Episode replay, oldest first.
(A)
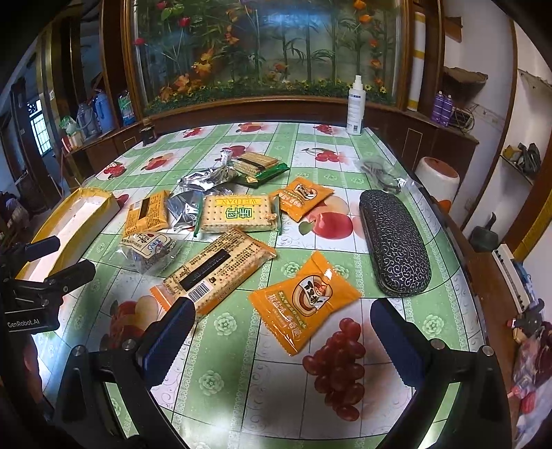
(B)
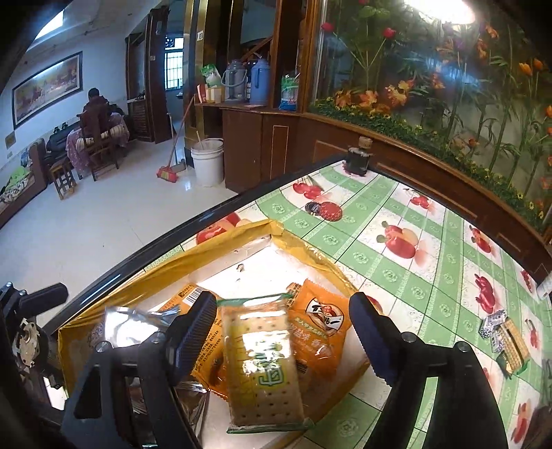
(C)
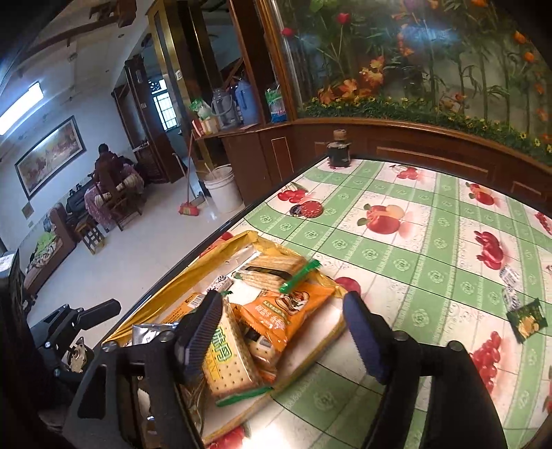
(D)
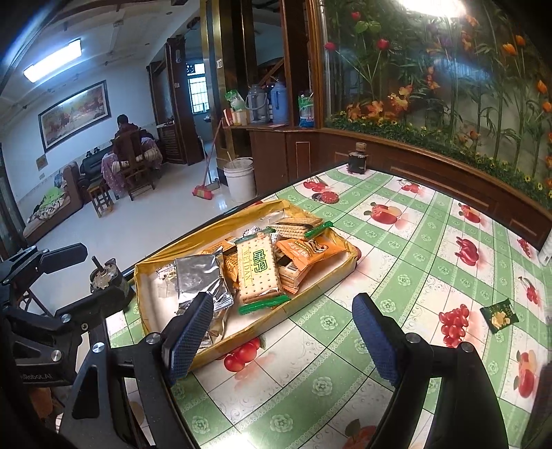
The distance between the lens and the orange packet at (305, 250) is 277 millimetres.
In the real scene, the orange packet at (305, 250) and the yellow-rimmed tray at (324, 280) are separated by 48 millimetres, point to point.
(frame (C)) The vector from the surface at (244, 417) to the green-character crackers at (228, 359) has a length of 69 millimetres.
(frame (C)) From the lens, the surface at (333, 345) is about 198 millimetres away.
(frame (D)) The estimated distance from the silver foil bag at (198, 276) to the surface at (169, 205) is 2329 millimetres.
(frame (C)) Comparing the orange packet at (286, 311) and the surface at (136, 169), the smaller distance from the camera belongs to the orange packet at (286, 311).
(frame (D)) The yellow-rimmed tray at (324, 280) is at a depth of 250 millimetres.
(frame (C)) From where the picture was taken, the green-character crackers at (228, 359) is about 155 millimetres away.
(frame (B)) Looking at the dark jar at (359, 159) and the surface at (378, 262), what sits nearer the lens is the surface at (378, 262).
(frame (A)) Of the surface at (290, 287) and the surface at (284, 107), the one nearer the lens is the surface at (290, 287).
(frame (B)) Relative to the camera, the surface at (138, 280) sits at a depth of 172 millimetres.
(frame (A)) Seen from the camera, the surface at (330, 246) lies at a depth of 242 millimetres.
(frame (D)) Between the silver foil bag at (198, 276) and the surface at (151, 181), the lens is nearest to the silver foil bag at (198, 276).
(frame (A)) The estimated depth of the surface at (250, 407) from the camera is 127 millimetres.
